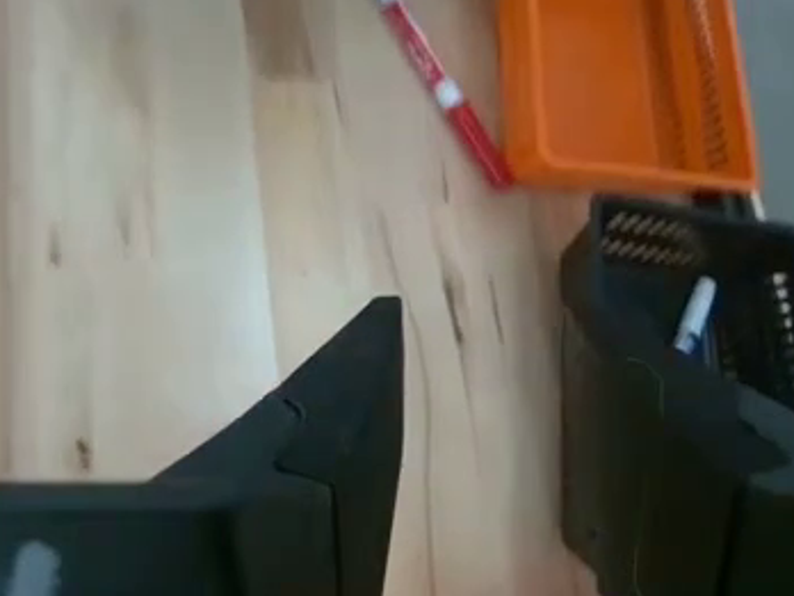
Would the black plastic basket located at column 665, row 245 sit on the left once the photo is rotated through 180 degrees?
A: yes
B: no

A

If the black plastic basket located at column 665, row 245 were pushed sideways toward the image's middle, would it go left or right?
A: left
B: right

A

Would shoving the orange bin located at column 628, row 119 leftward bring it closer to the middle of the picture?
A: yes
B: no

A

